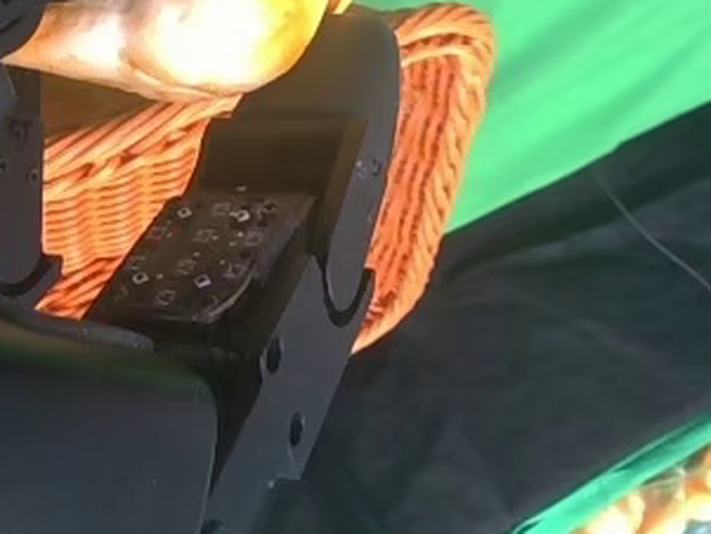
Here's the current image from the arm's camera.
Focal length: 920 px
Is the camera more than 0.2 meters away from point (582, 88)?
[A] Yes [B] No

A

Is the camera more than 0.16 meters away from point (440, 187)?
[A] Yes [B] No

A

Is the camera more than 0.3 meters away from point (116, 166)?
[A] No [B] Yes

A

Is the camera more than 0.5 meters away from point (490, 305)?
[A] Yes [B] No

A

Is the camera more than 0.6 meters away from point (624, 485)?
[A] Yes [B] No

A

